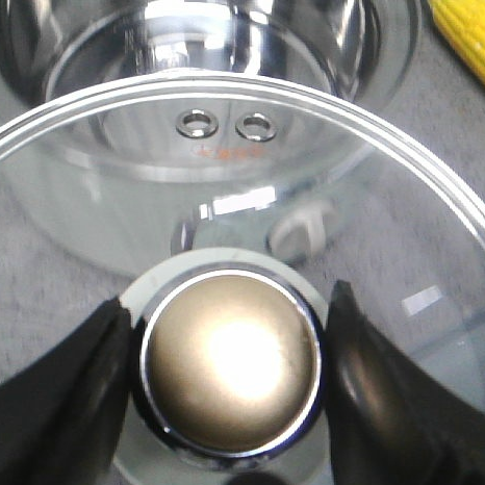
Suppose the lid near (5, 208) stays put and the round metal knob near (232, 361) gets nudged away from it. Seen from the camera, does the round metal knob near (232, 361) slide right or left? right
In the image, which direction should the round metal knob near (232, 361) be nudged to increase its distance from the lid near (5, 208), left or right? right
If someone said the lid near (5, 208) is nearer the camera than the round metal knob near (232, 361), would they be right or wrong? wrong
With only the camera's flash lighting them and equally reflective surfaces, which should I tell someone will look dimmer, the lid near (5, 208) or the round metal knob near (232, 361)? the lid
